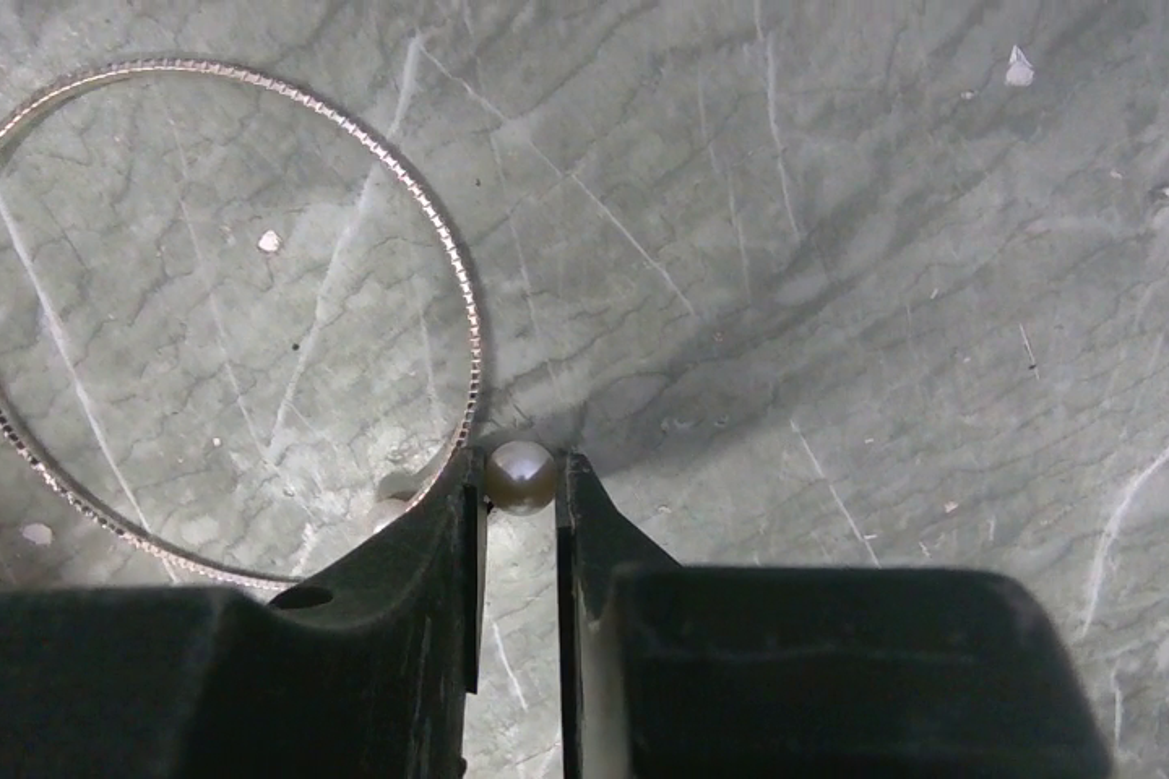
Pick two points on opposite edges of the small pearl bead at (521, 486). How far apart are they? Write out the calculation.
Real size ≈ 1.5 cm
Edge pixels: (521, 440), (521, 512)
Size in the image = 512 - 440 = 72 px
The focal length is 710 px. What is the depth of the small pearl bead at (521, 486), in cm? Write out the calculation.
Distance = focal length × real size / size in the image = 710 × 1.5 / 72 = 14.8 cm
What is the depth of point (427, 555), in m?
0.090
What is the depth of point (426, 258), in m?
0.133
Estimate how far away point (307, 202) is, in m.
0.129
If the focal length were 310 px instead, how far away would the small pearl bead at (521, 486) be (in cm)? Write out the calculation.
Distance = focal length × real size / size in the image = 310 × 1.5 / 72 = 6.5 cm
